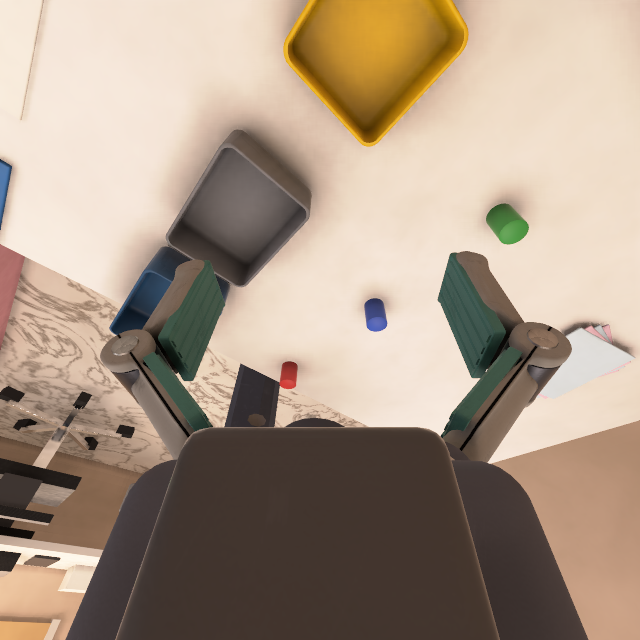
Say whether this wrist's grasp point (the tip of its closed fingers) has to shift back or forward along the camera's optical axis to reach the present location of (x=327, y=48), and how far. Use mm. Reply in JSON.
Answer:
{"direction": "forward", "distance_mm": 96}

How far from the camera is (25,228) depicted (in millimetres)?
344

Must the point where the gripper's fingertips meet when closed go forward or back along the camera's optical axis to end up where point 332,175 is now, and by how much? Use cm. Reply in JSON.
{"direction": "forward", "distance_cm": 16.3}

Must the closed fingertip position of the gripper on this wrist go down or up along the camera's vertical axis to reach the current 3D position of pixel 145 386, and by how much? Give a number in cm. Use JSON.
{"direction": "down", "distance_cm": 3.7}

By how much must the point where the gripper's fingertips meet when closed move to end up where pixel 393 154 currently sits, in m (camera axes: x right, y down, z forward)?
(0.063, -0.132, 0.149)

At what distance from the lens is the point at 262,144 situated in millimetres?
280

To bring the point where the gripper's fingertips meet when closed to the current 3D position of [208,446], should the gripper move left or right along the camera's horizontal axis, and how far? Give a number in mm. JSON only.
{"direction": "left", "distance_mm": 16}

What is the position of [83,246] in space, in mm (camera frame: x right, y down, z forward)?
(-271, -84, 358)

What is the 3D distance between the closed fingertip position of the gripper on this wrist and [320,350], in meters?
0.35

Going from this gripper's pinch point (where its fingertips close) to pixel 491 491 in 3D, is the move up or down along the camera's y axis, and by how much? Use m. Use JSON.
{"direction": "down", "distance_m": 0.045}

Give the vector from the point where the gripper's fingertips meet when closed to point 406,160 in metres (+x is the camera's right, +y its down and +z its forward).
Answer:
(0.076, -0.129, 0.152)

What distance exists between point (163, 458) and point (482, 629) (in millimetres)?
3302

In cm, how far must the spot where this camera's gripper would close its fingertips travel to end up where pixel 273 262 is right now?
24.5

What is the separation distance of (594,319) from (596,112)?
0.28m

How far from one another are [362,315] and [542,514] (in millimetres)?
1693

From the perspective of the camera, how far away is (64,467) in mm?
2677

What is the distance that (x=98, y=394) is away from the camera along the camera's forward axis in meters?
2.04

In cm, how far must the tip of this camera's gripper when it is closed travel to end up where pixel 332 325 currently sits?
30.6

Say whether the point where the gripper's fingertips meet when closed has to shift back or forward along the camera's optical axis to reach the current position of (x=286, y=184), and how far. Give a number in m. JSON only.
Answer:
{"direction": "forward", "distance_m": 0.134}

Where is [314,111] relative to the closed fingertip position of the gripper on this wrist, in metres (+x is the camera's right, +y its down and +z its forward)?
(-0.008, -0.157, 0.127)
